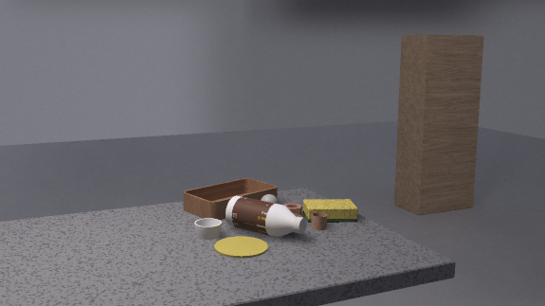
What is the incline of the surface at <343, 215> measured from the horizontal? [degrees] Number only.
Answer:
89
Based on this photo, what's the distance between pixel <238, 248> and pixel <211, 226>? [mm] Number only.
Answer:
77
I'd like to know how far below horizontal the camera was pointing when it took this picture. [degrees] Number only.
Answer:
11
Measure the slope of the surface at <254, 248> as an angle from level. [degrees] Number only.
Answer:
0
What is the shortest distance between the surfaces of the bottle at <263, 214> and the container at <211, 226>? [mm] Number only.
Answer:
19
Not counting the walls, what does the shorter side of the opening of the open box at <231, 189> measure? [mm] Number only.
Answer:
104
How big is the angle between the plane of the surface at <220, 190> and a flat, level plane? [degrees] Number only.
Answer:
90
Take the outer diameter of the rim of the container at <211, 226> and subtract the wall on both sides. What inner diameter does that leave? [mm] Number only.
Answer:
47
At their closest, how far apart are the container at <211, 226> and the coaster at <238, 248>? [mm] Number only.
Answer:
18
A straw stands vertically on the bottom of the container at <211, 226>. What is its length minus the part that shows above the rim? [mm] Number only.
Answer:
19
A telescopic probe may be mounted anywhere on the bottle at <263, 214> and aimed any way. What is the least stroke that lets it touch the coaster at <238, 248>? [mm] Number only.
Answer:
20
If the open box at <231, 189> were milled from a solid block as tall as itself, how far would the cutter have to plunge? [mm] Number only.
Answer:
36
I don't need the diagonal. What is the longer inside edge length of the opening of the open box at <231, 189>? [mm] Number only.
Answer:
188
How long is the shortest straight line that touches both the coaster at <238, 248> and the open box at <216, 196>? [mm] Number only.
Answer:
110
